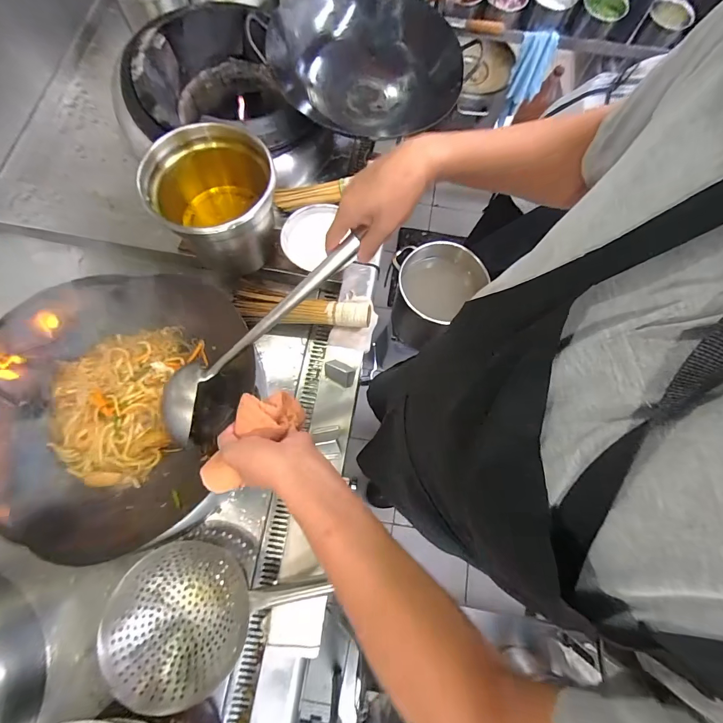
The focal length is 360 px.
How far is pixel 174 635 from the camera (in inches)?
24.36

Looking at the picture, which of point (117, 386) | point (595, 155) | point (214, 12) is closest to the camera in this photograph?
point (595, 155)

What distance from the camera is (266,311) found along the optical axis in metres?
0.756

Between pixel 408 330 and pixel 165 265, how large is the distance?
28.25 inches

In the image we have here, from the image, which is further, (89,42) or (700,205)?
(89,42)

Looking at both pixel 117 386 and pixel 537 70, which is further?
pixel 537 70

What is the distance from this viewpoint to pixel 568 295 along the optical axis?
221 millimetres

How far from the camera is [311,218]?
77.5 cm

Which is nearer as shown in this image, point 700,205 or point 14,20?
point 700,205

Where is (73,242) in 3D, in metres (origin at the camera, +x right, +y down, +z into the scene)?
(-0.646, -0.268, 0.801)

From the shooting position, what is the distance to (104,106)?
977 millimetres

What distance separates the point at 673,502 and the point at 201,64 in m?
1.273

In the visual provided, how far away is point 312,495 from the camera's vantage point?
33.7 centimetres

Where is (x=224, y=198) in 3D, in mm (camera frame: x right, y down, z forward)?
(-277, -329, 723)

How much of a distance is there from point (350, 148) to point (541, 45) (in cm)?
64.5

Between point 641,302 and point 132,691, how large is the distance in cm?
81.7

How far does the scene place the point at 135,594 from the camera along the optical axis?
611mm

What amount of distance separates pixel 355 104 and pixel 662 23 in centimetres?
86.6

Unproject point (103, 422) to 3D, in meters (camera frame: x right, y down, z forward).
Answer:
(-0.434, 0.102, 0.600)

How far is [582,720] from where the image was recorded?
19.7 centimetres

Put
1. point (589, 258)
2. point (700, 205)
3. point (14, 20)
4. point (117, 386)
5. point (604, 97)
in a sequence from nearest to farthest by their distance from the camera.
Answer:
point (700, 205) → point (589, 258) → point (117, 386) → point (604, 97) → point (14, 20)

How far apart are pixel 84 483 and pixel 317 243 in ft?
1.964

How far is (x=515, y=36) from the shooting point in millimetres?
1005
